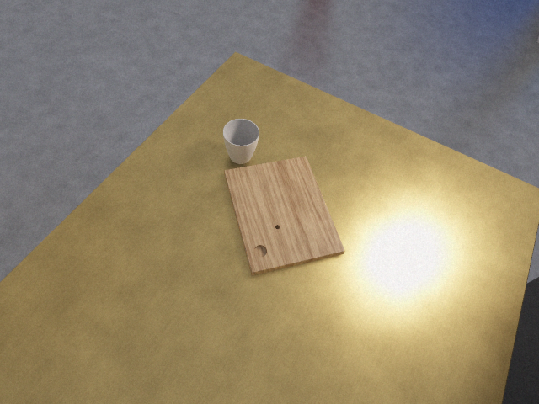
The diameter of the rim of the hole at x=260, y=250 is 0.7 in.
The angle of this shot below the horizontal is 58 degrees.
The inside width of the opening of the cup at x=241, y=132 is 2.1 in.
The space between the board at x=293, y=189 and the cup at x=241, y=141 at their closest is 0.4 in.
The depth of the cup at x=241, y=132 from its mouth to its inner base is 2.1 in.
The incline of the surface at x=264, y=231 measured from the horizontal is 0 degrees.
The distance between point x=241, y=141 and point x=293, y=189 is 5.0 in.
